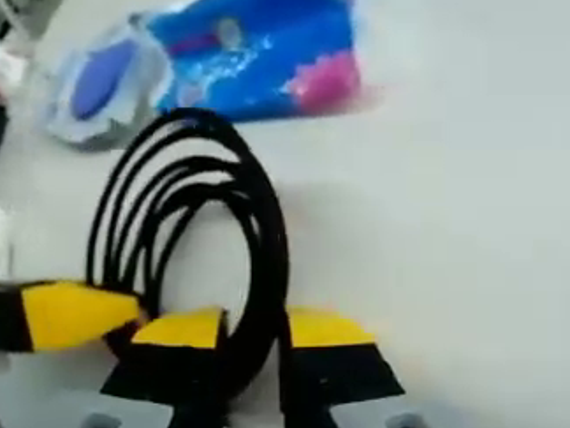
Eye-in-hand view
Say how far the surface at [442, 43] is from the surface at [36, 97]. Round it.
15 in

Q: distance between the surface at [460, 353] and the surface at [162, 312]? Round it.
5 in

The surface at [442, 43] — depth? Round it.
5 in

Depth reading at the surface at [162, 312]? Round it.
7 in

Which is farther from the spot the photo was taken from, the surface at [460, 353] or the surface at [331, 87]?
the surface at [331, 87]

How far are the surface at [208, 247] and the surface at [331, 87] from each other? Round it.
3 in

The surface at [36, 97] — depth? Round it.
13 in

